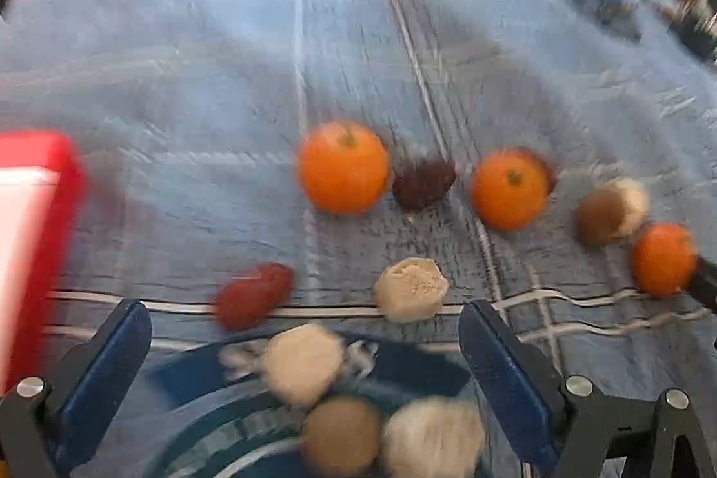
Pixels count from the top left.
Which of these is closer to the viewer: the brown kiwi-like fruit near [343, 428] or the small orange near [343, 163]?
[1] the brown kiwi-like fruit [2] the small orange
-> 1
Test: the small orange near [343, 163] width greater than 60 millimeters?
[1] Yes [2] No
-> 2
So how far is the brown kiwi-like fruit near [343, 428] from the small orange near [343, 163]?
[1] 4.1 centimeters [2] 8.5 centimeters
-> 2
